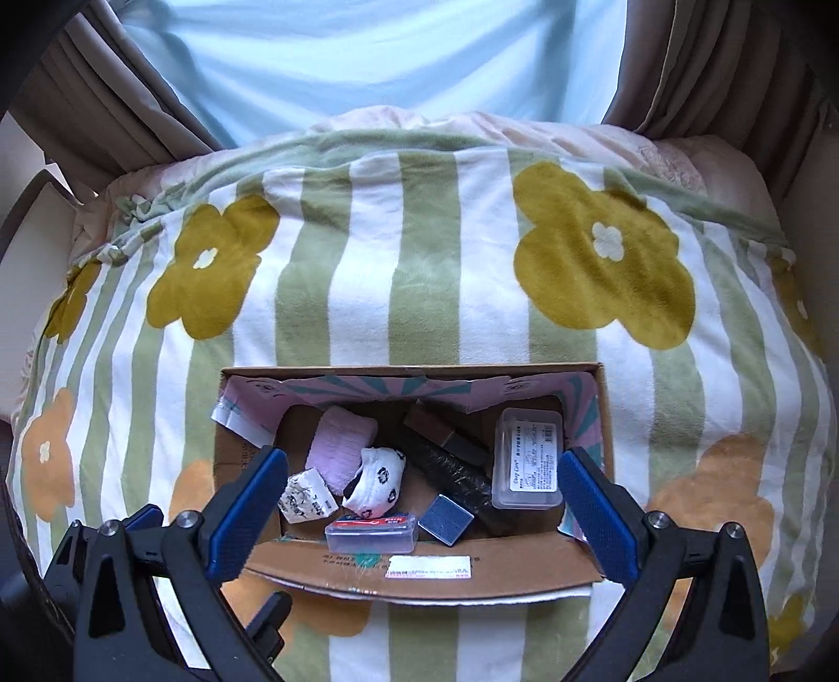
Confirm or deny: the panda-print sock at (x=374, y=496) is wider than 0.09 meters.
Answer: nope
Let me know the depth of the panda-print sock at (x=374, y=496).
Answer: Approximately 25.6 centimeters.
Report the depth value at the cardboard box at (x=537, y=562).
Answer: The depth is 20.5 centimeters.
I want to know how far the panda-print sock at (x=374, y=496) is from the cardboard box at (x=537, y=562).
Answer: Estimated: 14.8 centimeters.
